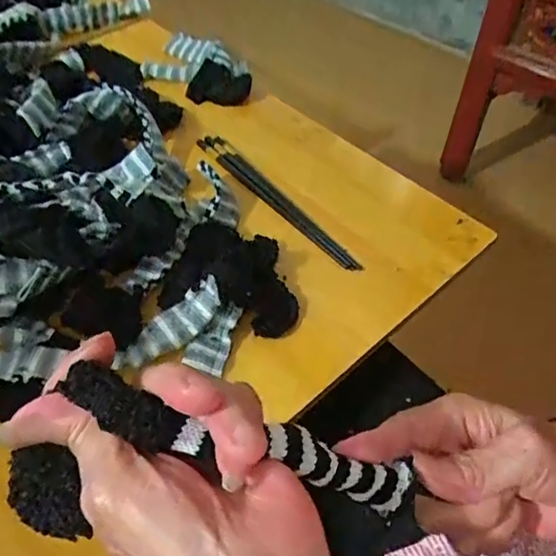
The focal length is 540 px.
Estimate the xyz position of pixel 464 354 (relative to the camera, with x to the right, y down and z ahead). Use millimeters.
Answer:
(457, 187, 1330)

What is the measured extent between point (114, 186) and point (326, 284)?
0.200m

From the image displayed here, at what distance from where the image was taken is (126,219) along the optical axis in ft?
1.510

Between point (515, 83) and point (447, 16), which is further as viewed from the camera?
point (447, 16)

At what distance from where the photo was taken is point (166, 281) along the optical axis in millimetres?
467

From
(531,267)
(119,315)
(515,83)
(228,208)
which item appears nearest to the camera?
(119,315)

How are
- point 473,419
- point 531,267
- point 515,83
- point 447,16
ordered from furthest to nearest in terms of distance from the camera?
point 447,16, point 531,267, point 515,83, point 473,419

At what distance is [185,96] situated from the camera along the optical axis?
0.641m

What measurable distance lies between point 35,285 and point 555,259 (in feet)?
3.483

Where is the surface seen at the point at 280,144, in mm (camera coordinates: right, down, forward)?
(3, -148, 599)

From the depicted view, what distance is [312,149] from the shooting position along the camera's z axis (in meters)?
0.569

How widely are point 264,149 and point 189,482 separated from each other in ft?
1.530

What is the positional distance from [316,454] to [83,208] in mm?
326

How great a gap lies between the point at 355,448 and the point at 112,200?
312mm

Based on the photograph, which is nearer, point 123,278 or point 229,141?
point 123,278

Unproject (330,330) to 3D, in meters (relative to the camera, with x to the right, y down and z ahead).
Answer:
(0.044, 0.044, 0.458)

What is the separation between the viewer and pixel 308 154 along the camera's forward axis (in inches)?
22.29

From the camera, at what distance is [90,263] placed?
0.450 m

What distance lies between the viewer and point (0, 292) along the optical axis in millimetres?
424

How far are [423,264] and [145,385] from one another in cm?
36.3

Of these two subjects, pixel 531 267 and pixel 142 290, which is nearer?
pixel 142 290

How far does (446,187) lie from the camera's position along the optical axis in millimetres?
1413

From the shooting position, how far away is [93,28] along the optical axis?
735 millimetres
